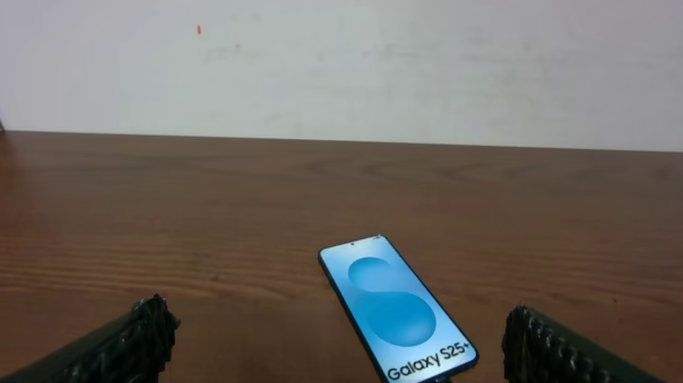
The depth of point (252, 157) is 21.4 inches.
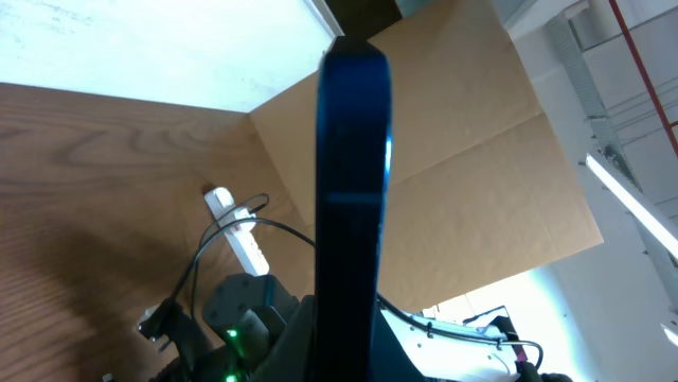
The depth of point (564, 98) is 131.4 inches.
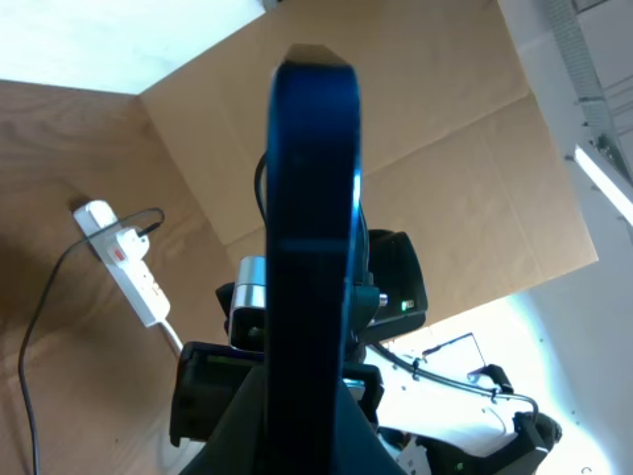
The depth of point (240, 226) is 42.0 inches.
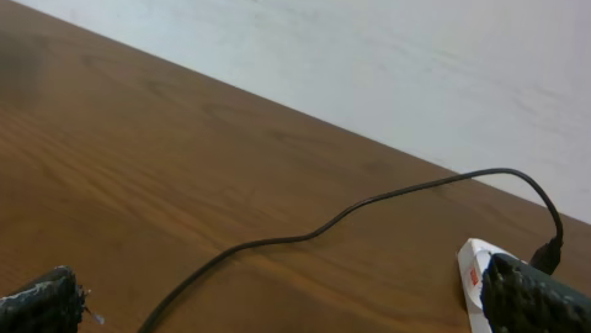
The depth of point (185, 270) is 12.2 inches.
